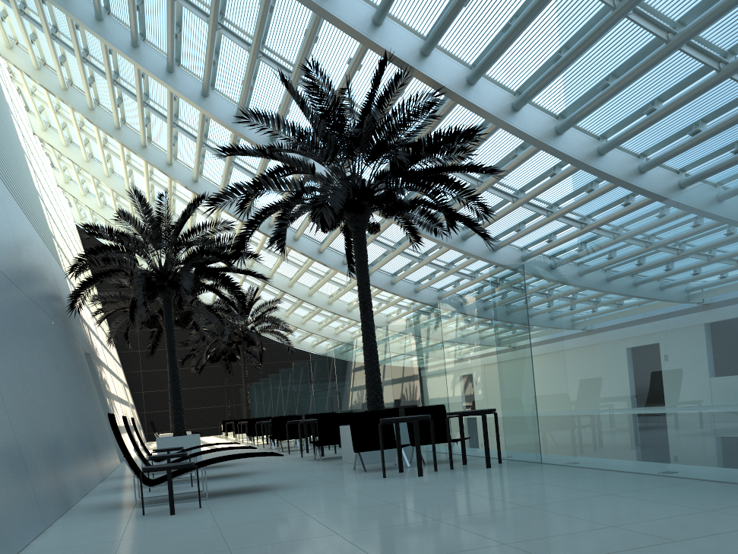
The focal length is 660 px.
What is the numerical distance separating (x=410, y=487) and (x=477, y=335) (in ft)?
11.7

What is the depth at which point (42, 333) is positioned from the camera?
10.9 m

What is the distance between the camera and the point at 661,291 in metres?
6.51

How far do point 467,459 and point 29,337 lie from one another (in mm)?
6717

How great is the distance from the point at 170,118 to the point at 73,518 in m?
14.8

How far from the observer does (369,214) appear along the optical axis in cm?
1207

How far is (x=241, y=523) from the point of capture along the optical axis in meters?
5.70

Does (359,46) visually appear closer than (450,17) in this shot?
No

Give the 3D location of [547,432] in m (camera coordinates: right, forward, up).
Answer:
(2.31, 8.34, -1.99)

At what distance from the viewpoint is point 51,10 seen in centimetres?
1923

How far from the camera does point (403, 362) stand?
1339 cm

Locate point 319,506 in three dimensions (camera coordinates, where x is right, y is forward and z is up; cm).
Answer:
(-50, 635, -227)

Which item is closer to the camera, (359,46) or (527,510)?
(527,510)

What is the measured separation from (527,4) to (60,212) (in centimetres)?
2295

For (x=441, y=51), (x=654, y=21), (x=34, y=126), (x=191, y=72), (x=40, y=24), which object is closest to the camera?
(x=654, y=21)

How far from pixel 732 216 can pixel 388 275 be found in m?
19.0

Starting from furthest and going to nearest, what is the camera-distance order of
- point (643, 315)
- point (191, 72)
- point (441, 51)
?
1. point (191, 72)
2. point (441, 51)
3. point (643, 315)

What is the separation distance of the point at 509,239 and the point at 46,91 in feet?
54.4

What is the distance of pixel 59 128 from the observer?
26.7m

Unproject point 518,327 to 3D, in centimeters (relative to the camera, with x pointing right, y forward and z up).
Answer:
(197, 876, -67)

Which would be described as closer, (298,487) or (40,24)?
(298,487)

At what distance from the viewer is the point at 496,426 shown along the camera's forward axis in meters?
9.00

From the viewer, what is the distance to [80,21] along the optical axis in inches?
672
